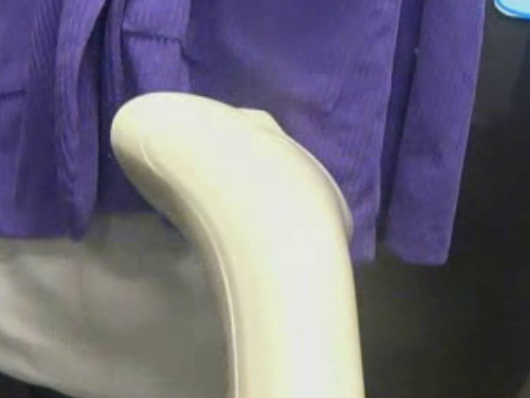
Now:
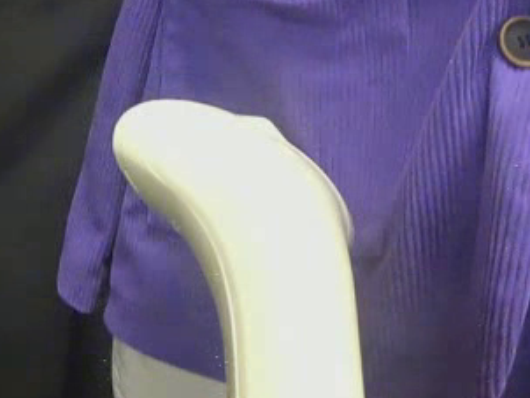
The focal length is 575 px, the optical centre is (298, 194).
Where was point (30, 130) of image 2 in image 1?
out of view
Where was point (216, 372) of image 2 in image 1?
out of view
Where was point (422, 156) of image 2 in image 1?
out of view
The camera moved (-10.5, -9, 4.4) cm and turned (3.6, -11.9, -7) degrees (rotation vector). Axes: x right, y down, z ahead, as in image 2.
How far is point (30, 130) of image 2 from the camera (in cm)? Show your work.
Same point in image 1: out of view, so can't triangulate
Estimated depth ≈ 76.2 cm
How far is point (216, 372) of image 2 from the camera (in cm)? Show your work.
Same point in image 1: out of view, so can't triangulate
Estimated depth ≈ 27.8 cm
